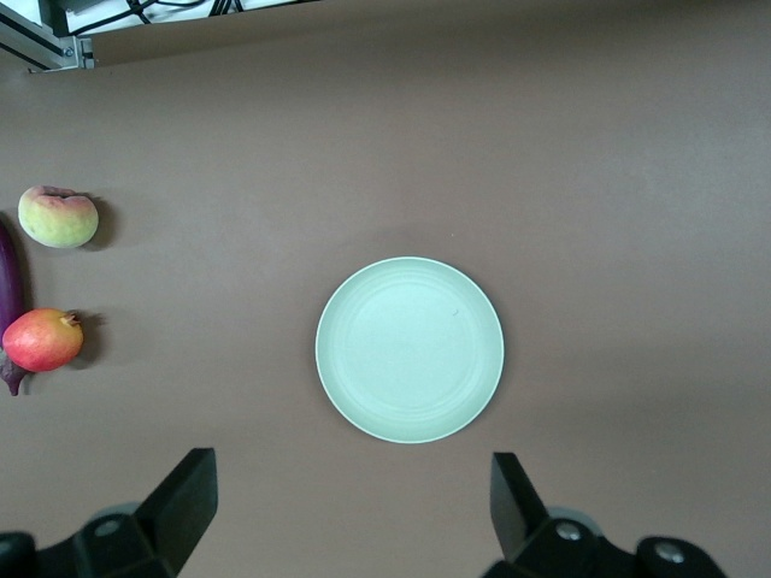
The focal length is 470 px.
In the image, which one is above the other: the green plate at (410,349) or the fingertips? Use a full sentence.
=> In the image, the green plate at (410,349) is above the fingertips.
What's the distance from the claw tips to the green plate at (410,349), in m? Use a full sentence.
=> Measured at the fingertips, my distance to the green plate at (410,349) is 0.416 m.
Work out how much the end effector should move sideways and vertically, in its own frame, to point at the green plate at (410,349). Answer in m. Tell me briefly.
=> Move 0.041 m right and 0.061 m down.
